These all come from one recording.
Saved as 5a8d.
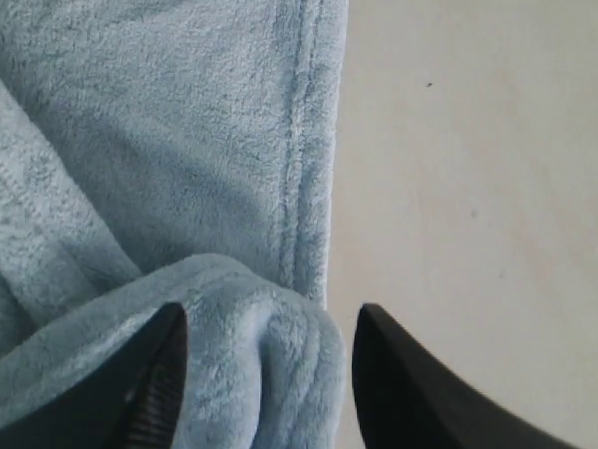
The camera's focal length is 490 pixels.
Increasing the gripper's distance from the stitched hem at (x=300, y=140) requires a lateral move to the left.
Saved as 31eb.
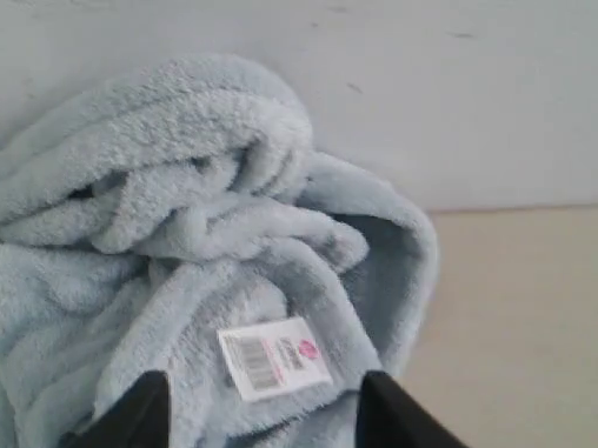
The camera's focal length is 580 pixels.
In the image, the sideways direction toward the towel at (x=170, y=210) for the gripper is left.
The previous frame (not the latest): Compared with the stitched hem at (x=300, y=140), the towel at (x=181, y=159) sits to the left in the photo.
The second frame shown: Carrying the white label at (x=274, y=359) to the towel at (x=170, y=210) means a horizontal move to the left in the frame.
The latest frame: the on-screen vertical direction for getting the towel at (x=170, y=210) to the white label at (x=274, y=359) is down
